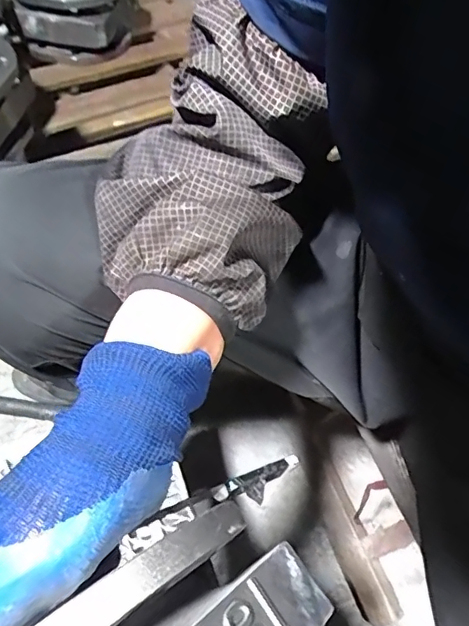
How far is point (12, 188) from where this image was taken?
29.2 centimetres

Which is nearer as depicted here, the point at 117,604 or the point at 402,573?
the point at 117,604

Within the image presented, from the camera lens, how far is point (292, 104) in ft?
0.855

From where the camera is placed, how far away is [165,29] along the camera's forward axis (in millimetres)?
1064

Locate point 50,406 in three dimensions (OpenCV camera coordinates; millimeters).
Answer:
(-243, 124, 667)

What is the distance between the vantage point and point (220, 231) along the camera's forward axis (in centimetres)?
24.4

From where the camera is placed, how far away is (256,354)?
375mm

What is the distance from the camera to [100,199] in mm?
275

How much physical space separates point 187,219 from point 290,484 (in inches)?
19.80

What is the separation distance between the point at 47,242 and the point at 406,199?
7.61 inches

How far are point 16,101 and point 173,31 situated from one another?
1.643ft

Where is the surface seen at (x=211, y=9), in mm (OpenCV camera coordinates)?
(-12, -158, 267)

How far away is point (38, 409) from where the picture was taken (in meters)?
0.666

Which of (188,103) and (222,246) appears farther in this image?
(188,103)

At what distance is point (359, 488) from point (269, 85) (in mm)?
560

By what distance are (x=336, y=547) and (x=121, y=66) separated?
86.3 cm

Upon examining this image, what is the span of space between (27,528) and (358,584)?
1.696 feet

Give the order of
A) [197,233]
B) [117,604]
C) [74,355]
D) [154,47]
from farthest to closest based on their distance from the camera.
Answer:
[154,47]
[74,355]
[197,233]
[117,604]

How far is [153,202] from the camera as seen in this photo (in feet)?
0.883

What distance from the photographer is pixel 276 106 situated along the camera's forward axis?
0.854 feet

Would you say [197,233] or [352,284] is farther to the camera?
[352,284]

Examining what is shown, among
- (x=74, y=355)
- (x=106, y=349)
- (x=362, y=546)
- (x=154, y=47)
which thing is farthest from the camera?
(x=154, y=47)

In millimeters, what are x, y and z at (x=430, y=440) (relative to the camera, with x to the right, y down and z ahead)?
(136, 89, 362)
